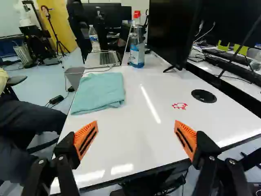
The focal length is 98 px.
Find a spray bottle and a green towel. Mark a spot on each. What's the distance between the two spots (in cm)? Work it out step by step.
Spray bottle: at (137, 44), depth ≈ 53.4 cm
Green towel: at (100, 92), depth ≈ 38.6 cm
Difference in the image plane ≈ 31.7 cm
Depth difference = 53.4 - 38.6 = 14.8 cm
Distance = sqrt(difference in the image plane^2 + depth difference^2) = sqrt(31.7^2 + 14.8^2) = 35.0 cm
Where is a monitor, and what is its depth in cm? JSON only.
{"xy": [172, 32], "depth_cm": 47.9}
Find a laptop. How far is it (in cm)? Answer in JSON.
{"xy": [103, 59], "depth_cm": 68.5}
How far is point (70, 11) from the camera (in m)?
0.920
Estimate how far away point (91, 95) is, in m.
0.372
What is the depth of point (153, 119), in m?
0.288
